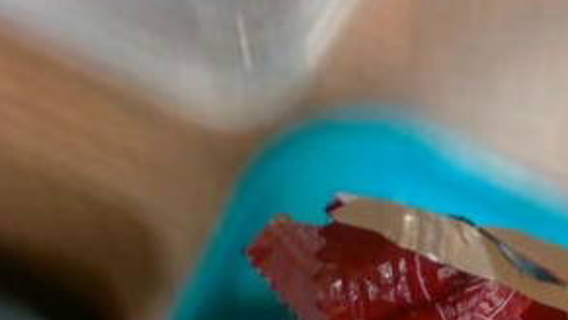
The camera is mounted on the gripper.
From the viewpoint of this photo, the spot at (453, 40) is 22 centimetres away.
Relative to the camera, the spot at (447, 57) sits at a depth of 22 centimetres.
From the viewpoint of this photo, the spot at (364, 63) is 22 centimetres away.
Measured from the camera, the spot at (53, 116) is 24 centimetres away.
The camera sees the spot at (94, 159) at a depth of 24 centimetres.
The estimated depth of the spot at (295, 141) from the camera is 22 centimetres.
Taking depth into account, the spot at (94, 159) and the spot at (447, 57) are 13 centimetres apart.
